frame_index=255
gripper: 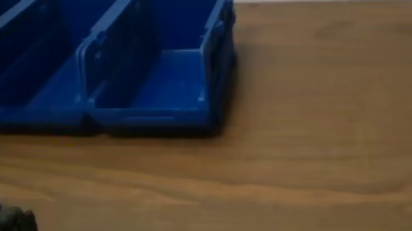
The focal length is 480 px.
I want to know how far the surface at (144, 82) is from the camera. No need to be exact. Approximately 47 centimeters.
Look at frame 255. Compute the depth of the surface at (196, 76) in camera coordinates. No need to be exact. 47 centimeters or so.
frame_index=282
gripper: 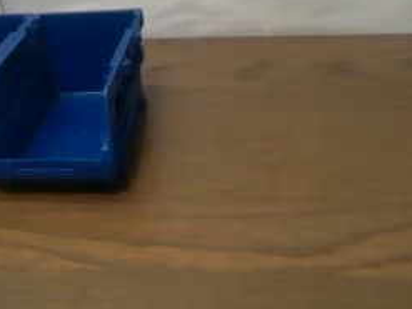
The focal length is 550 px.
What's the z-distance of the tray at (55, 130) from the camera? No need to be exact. The depth is 46 centimeters.
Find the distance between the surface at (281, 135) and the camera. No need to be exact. The surface at (281, 135) sits about 45 centimeters away.
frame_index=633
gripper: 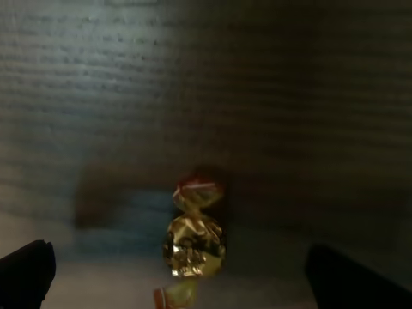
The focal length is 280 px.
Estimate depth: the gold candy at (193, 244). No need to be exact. It's 10 centimeters away.
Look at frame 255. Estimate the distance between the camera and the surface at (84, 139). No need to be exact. Approximately 42 centimeters.
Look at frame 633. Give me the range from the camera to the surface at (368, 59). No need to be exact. Looks like 8 centimeters.
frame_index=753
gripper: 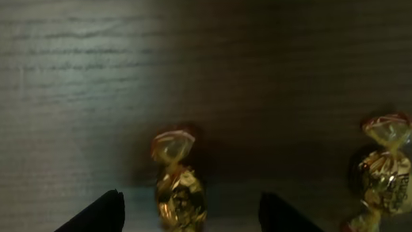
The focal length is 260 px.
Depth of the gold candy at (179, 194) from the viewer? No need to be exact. It's 10 centimeters away.
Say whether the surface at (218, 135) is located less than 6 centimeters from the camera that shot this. no
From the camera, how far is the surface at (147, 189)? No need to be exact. Estimated at 11 centimeters.
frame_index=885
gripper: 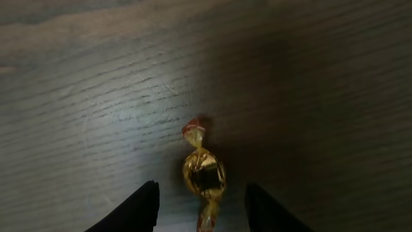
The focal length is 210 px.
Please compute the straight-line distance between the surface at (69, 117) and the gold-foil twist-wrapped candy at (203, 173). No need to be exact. approx 8 centimeters
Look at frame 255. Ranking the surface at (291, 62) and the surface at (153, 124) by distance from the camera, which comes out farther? It's the surface at (291, 62).
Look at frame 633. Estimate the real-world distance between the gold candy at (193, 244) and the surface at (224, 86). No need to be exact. Roughly 5 centimeters in a straight line.
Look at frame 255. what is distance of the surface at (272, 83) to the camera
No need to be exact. 45 centimeters from the camera.
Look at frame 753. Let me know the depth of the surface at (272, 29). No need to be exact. Estimated at 10 centimeters.
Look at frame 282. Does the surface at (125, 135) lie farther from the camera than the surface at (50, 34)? no
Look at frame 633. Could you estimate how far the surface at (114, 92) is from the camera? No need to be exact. It's about 9 centimeters away.
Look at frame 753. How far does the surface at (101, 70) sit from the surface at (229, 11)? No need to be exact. roughly 5 centimeters
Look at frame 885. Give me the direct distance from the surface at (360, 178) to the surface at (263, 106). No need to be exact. Estimated: 7 centimeters.
